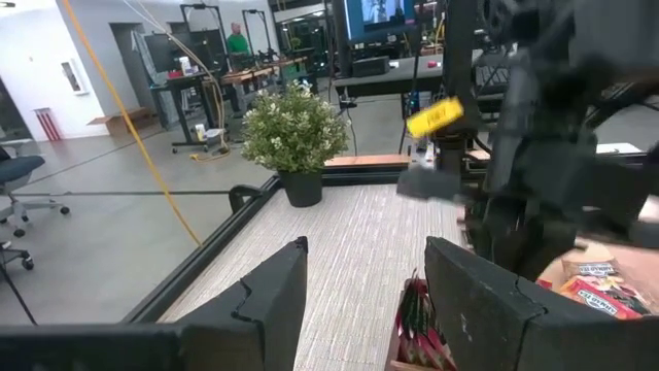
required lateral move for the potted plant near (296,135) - Left
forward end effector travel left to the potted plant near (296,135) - 43.2 cm
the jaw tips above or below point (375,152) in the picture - Below
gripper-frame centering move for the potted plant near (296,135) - 6.9 cm to the left, 4.7 cm down
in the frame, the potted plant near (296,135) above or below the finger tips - Above
